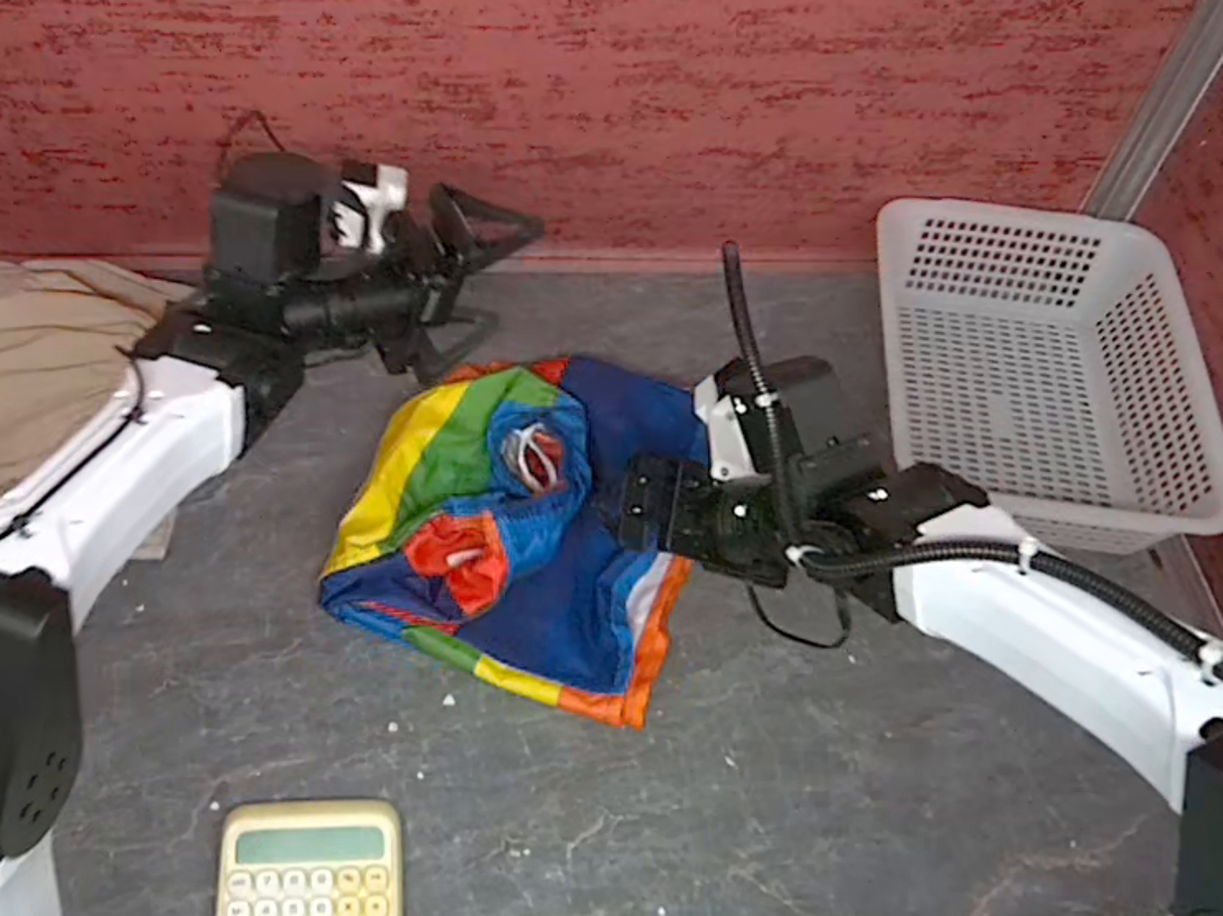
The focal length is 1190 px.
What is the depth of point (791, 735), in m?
0.924
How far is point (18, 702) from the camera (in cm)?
48.4
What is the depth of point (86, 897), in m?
0.838
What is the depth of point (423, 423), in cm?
103.2
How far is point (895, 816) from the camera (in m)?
0.885
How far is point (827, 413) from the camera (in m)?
0.694
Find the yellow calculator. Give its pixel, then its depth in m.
(309, 895), 0.819 m
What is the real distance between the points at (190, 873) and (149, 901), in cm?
3.3
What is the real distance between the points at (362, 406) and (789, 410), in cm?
52.4
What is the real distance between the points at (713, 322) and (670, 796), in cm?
50.2
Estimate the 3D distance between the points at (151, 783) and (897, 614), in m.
0.557
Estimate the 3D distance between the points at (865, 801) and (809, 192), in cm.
60.4
